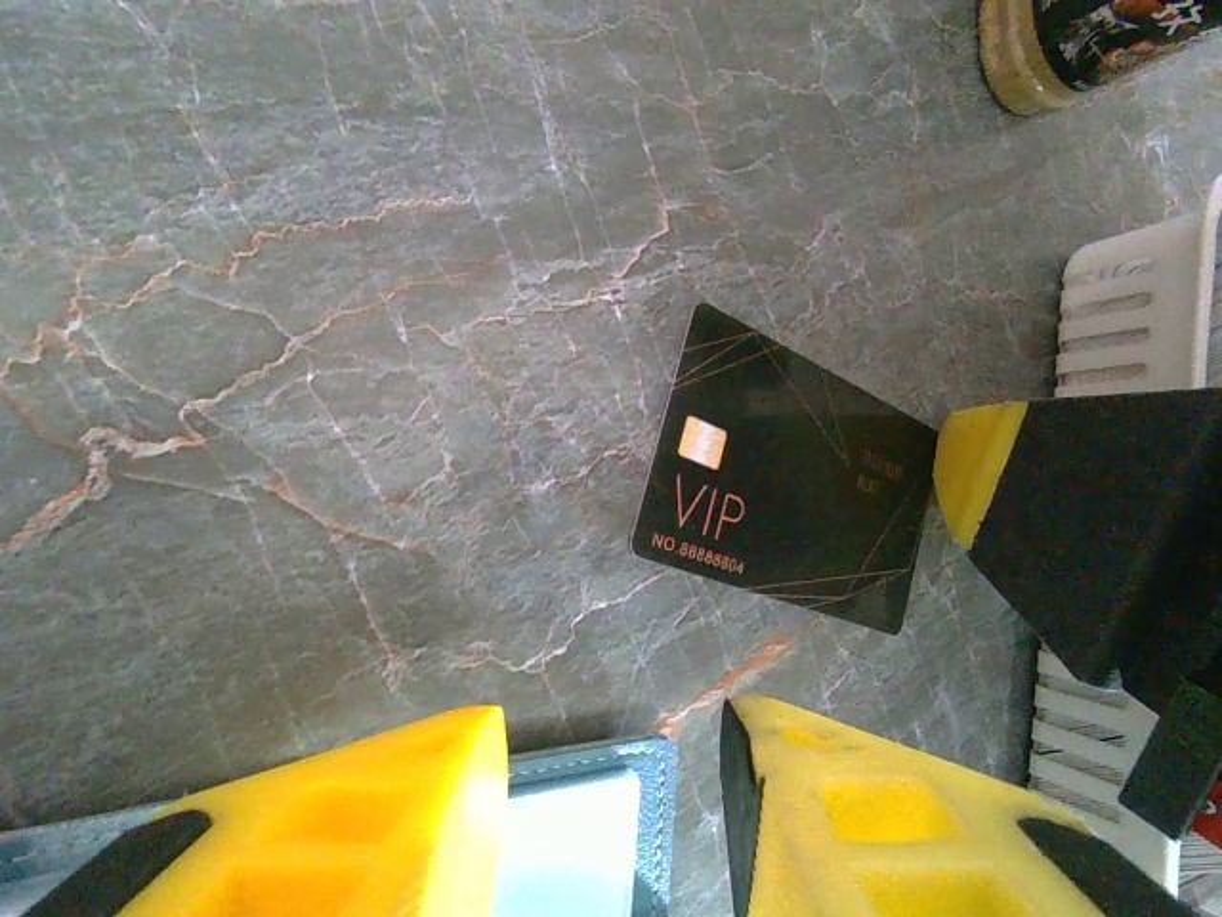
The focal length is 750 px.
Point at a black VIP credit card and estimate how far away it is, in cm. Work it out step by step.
Location: (791, 470)
Opposite edges: (759, 592), (827, 371)
Apparent size = sqrt((827 - 759)**2 + (592 - 371)**2) = 231 px
Real size ~ 5.3 cm
Distance from the camera = focal length * real size / apparent size = 750 * 5.3 / 231 = 17.2 cm
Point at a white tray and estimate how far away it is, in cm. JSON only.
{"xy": [1144, 308], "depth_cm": 19.7}
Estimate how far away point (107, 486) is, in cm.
10.2
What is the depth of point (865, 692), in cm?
18.2
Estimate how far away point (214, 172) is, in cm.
10.9
